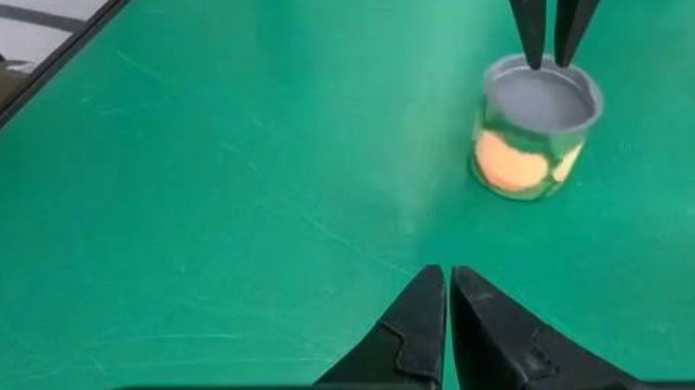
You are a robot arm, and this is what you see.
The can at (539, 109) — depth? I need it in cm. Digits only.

24

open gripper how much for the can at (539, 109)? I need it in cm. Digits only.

6

